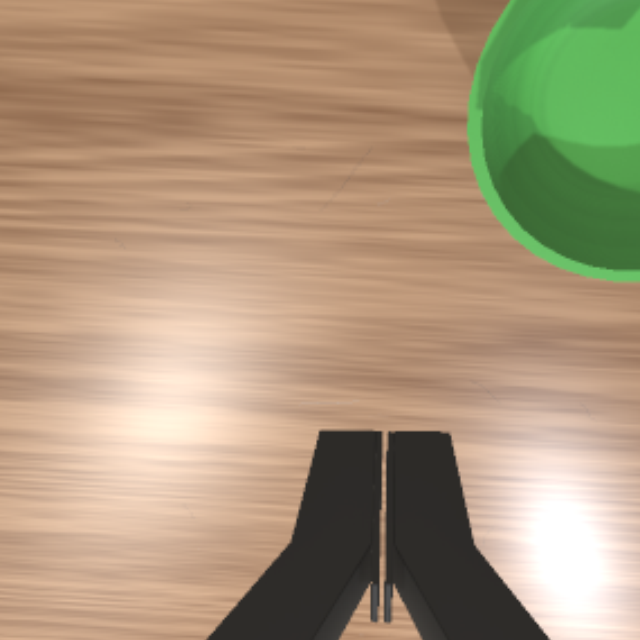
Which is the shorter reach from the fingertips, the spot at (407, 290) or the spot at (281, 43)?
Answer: the spot at (407, 290)
